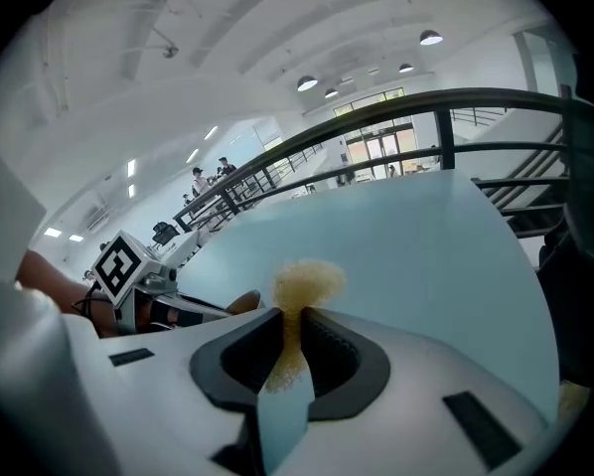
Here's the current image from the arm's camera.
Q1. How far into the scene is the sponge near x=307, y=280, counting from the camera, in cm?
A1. 10.0 cm

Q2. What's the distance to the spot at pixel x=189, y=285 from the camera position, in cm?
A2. 53.7 cm

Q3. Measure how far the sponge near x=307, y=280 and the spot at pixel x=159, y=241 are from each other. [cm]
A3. 314.3 cm

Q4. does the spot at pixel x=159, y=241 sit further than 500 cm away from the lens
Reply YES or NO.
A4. NO

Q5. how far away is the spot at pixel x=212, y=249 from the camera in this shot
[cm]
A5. 72.0 cm

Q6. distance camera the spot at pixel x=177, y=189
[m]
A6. 4.253 m

